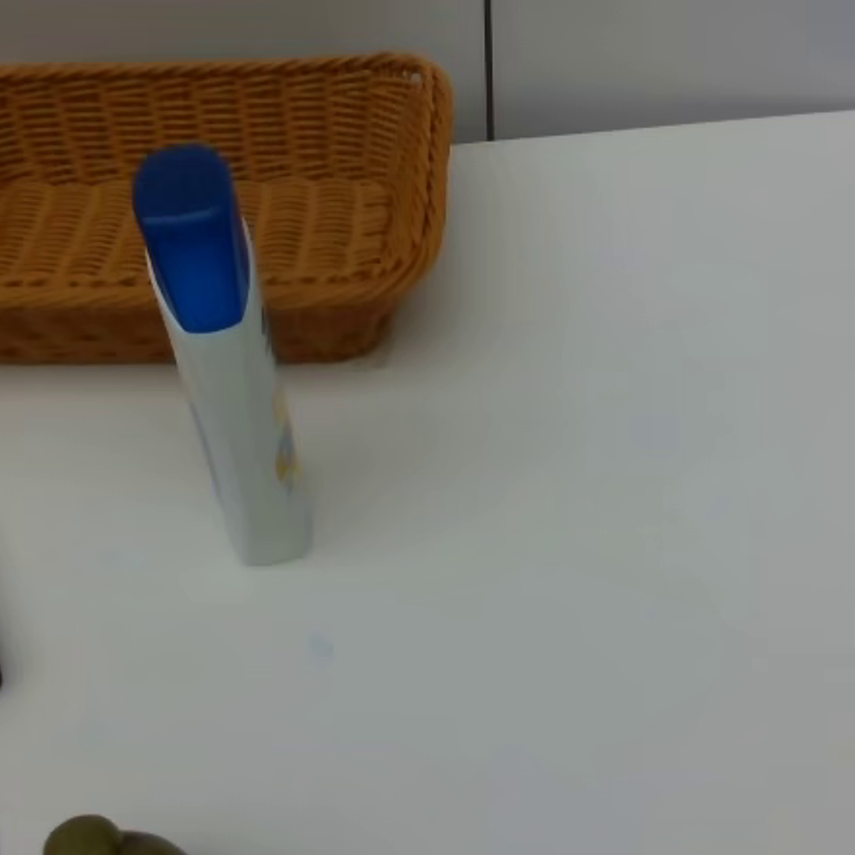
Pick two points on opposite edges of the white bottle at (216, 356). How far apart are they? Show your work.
Physical span ~ 3.1 cm
Edges: (178, 366), (269, 344)
Apparent span = sqrt((269 - 178)**2 + (366 - 344)**2) = 94 px
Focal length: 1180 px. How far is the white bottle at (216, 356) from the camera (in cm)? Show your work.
Distance from the camera = focal length * physical span / apparent span = 1180 * 3.1 / 94 = 38.9 cm
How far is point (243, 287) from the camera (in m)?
0.375
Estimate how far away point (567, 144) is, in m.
0.653
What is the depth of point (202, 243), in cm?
35.7
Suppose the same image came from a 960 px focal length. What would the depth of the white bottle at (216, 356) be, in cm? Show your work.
Distance from the camera = focal length * physical span / apparent span = 960 * 3.1 / 94 = 31.7 cm
